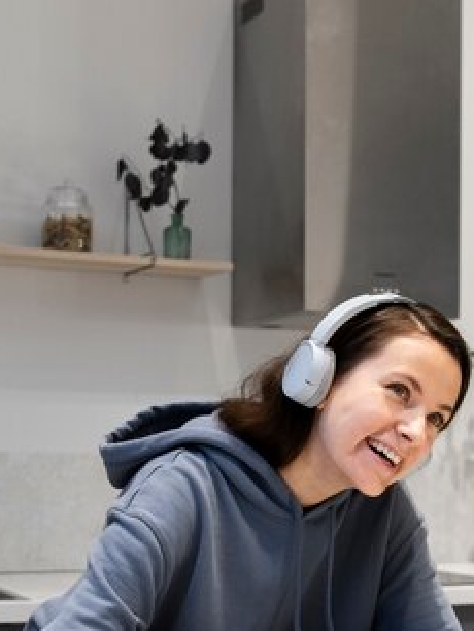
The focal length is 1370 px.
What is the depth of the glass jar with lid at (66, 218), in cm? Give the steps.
Opposite edges: (68, 182), (68, 252)
Physical size: about 16.2 cm
Apparent size = 252 - 182 = 70 px
Distance from the camera = focal length * physical size / apparent size = 1370 * 16.2 / 70 = 317.1 cm
